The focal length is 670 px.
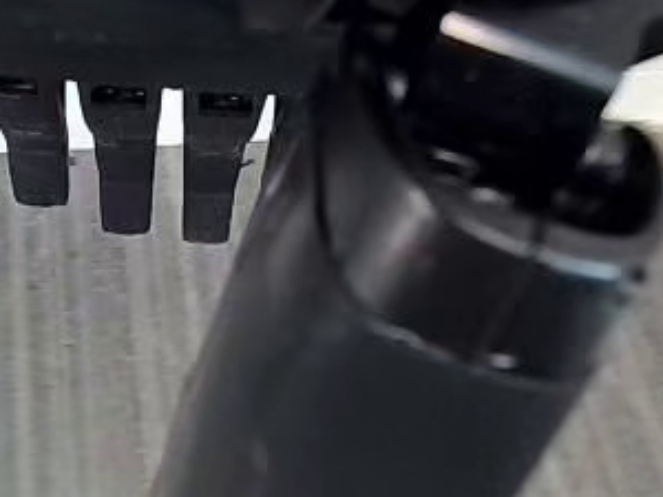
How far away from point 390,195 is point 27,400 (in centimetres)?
60.4

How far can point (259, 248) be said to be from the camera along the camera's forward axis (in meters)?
0.064

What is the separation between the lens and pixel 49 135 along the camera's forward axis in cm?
11.9

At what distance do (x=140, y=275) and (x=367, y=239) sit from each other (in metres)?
0.615

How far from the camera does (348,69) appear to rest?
0.193 feet

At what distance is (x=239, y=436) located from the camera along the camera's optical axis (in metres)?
0.068

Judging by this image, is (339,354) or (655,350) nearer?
(339,354)

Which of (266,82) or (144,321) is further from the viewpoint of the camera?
(144,321)

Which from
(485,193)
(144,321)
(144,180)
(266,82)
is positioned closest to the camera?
(485,193)

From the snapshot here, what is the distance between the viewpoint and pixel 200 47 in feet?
0.230

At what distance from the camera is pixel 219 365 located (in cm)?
6.9

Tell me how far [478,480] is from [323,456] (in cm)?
1.4

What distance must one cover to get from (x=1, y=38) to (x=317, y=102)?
4.0cm

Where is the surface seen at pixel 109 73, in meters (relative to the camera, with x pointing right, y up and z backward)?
(-0.030, 0.023, -0.086)

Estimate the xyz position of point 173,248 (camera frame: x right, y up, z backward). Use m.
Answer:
(-0.160, -0.001, -0.659)

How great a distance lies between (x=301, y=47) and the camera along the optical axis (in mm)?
67

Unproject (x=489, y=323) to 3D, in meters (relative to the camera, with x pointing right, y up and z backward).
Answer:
(0.012, -0.006, -0.057)

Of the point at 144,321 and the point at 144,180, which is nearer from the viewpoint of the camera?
the point at 144,180

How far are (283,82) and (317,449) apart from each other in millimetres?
42

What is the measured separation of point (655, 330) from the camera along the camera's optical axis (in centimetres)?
78.4

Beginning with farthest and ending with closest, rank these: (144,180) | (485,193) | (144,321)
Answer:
(144,321)
(144,180)
(485,193)

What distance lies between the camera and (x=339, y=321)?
2.33 inches

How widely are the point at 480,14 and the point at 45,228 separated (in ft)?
2.145
